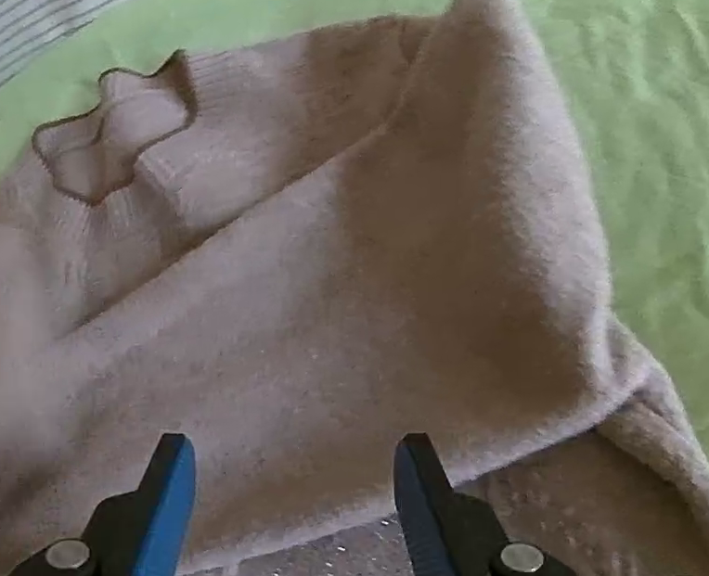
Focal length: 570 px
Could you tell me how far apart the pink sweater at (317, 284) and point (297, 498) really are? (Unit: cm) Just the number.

8.0

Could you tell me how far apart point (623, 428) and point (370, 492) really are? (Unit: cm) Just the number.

8.0

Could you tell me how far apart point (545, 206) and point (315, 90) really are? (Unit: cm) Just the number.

13.9

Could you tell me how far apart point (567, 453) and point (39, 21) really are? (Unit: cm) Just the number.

40.6

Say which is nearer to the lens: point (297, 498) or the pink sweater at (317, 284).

point (297, 498)

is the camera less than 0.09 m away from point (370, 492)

no

